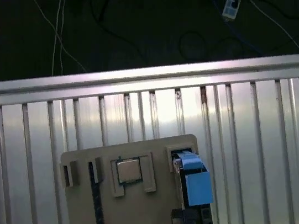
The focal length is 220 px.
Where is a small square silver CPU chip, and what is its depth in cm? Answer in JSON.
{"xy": [129, 170], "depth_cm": 32.1}
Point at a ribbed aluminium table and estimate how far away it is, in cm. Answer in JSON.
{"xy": [269, 138], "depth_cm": 34.7}
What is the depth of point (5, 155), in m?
0.340
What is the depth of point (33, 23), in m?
1.182
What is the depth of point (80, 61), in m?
1.177
